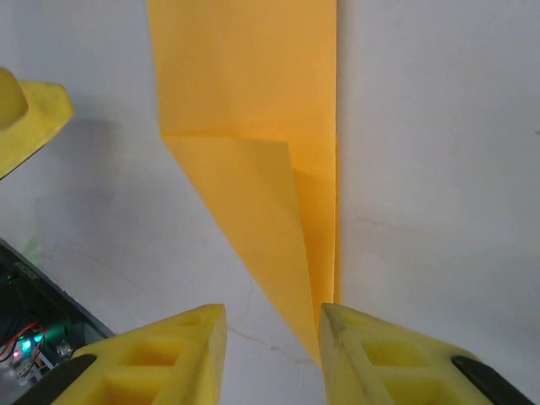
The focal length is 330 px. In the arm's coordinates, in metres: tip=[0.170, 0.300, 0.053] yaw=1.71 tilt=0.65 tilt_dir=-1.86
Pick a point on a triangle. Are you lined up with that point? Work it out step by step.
Triangle: pixel (245, 101)
Going straight down, the gripper lands at: (335, 271)
Error right in the image ≈ -0.041 m
Error up in the image ≈ 0.064 m
Image right, in the arm's axes = (cos(yaw), sin(yaw)) = (cos(1.71), sin(1.71)) = (-0.139, 0.990)
Image up, in the arm's axes = (-sin(yaw), cos(yaw)) = (-0.990, -0.139)
Move = error right × image right + error up × image up = -0.041 × (-0.139, 0.990) + 0.064 × (-0.990, -0.139) = (-0.058, -0.049) m
Target = tip + move = (0.170, 0.300) + (-0.058, -0.049) = (0.112, 0.251) m
Distance to move = √((-0.058)² + (-0.049)²) = 0.076 m
Lined up (within 0.02 m)? 0.076 ≥ 0.02, so no
